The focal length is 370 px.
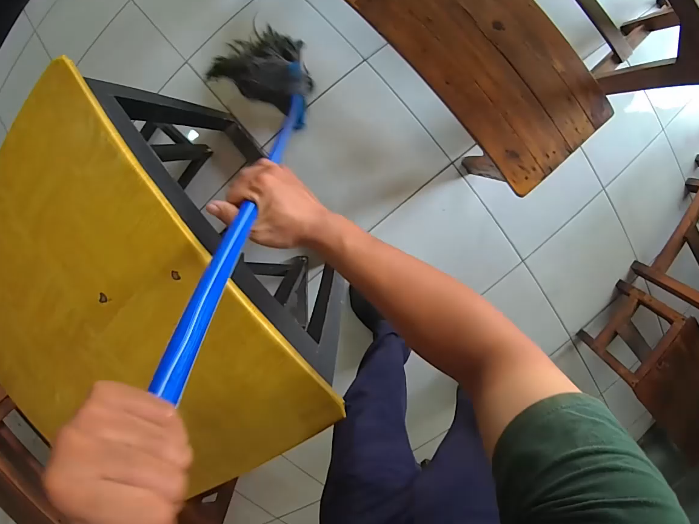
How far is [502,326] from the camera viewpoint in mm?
314

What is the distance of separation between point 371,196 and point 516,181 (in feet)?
1.65

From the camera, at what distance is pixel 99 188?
35.6 cm

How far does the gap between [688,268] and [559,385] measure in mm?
1257

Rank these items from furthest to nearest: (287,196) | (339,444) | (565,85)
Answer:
(339,444)
(565,85)
(287,196)

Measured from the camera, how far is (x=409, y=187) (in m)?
1.10

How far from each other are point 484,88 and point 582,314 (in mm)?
1030

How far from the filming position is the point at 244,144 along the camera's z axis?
1.03 metres

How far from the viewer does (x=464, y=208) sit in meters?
1.12

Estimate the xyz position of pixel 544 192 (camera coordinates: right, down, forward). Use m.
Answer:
(0.631, -0.226, 1.079)

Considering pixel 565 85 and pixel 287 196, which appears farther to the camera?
pixel 565 85

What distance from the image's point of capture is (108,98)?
414 mm

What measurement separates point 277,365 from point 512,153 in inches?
22.60

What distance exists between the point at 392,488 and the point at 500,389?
0.41 meters

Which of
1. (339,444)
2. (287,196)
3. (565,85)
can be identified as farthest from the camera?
(339,444)

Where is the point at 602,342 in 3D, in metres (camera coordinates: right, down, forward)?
(0.899, 0.290, 1.088)

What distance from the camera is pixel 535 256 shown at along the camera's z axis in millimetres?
1158

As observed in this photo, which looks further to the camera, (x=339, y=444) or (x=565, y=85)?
(x=339, y=444)

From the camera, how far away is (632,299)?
1.04m

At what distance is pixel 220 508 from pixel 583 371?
5.034ft

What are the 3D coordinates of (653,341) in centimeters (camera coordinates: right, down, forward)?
(139.1, 37.1, 126.2)

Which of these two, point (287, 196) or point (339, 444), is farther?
point (339, 444)

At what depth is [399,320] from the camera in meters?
0.36
